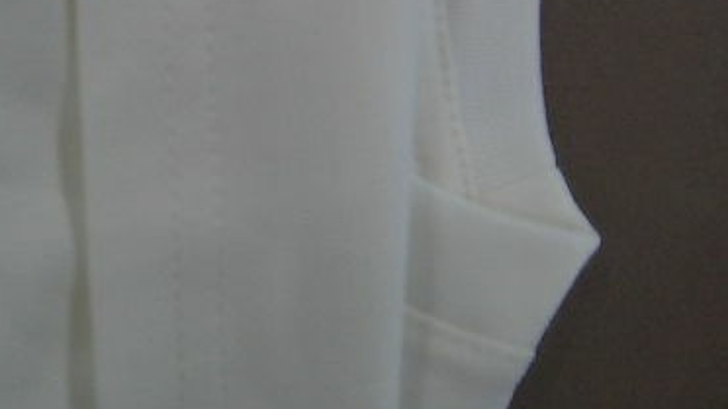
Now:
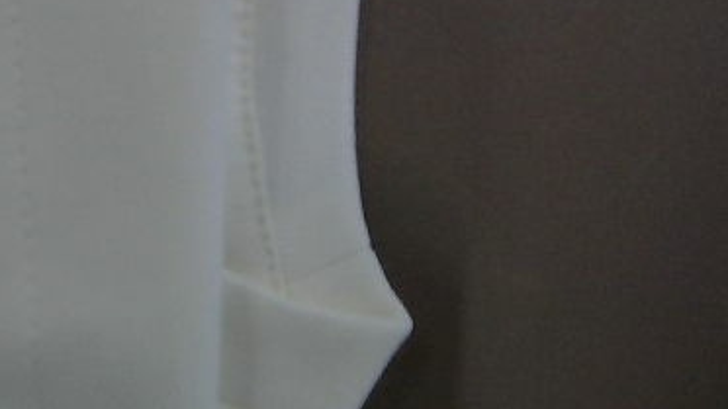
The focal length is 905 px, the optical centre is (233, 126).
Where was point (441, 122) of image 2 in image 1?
[622, 43]
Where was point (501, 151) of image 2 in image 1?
[680, 73]
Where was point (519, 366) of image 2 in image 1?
[699, 286]
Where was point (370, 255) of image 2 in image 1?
[557, 175]
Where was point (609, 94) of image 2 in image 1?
out of view
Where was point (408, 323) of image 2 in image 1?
[595, 239]
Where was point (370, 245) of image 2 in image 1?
[557, 165]
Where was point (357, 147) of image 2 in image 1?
[543, 66]
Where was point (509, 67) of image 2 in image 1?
out of view
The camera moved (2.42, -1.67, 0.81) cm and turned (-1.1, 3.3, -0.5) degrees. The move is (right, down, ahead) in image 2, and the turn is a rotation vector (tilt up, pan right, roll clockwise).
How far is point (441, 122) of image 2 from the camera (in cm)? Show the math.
In image 1: (622, 43)
Lens distortion: small
Corrected for the turn = (622, 43) rotated by (1.1, -3.3, 0.5) degrees = (563, 31)
Disparity in x = 563 − 441 = 122 px
Pixels from centre = 563 − 233 = 330 px
Depth = (focal length × move right − pixels from centre × move ahead) / disparity = (905 × 2.42 − 330 × 0.81) / 122 = (2190.1 − 267.3) / 122 = 1922.8 / 122 = 15.8 cm
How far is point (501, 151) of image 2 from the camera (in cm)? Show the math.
In image 1: (680, 73)
Lens distortion: small
Corrected for the turn = (680, 73) rotated by (1.1, -3.3, 0.5) degrees = (618, 61)
Disparity in x = 618 − 501 = 117 px
Pixels from centre = 618 − 233 = 385 px
Depth = (focal length × move right − pixels from centre × move ahead) / disparity = (905 × 2.42 − 385 × 0.81) / 117 = (2190.1 − 311.85) / 117 = 1878.25 / 117 = 16.1 cm
